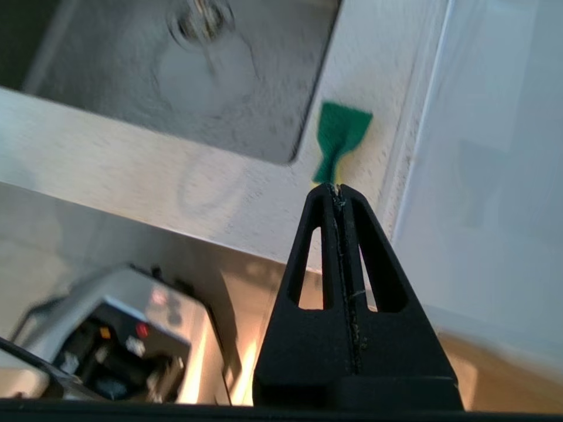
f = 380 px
> Does the gap between the lens and the spot at (216, 360) exceed 2000 mm?
a) Yes b) No
b
> Who's closer to the camera, the spot at (217, 203) or the spot at (94, 339)?
a) the spot at (217, 203) b) the spot at (94, 339)
a
> For this image, is the camera closer to the spot at (159, 387) or not, when compared with the spot at (154, 43)?
a) No b) Yes
a
> Depth reading at the spot at (207, 47)?
a) 668 mm b) 1526 mm c) 1010 mm d) 2307 mm
a
